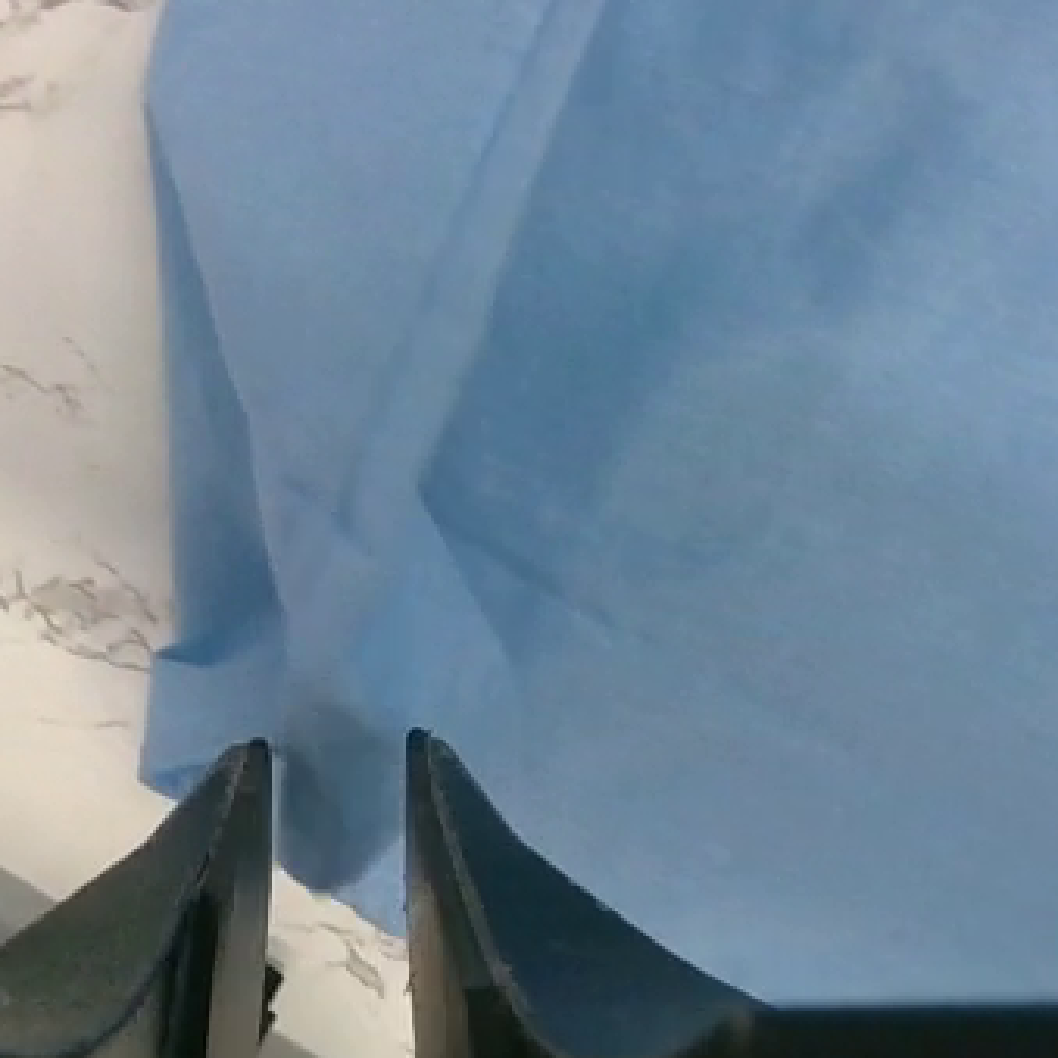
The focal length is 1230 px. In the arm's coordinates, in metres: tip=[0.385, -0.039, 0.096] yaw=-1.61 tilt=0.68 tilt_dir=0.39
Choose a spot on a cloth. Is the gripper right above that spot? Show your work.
Cloth: pixel (750, 298)
Spot straight below the gripper: (478, 612)
Error right in the picture ≈ 0.042 m
Error up in the picture ≈ 0.055 m
Picture right, in the arm's axes = (cos(yaw), sin(yaw)) = (cos(-1.61), sin(-1.61)) = (-0.039, -0.999)
Picture up, in the arm's axes = (-sin(yaw), cos(yaw)) = (0.999, -0.039)
Move = error right × picture right + error up × picture up = 0.042 × (-0.039, -0.999) + 0.055 × (0.999, -0.039) = (0.053, -0.044) m
Goal = tip + move = (0.385, -0.039) + (0.053, -0.044) = (0.438, -0.083) m
Length of the move = √(0.053² + (-0.044)²) = 0.069 m
Lined up (within 0.02 m)? 0.069 ≥ 0.02, so no
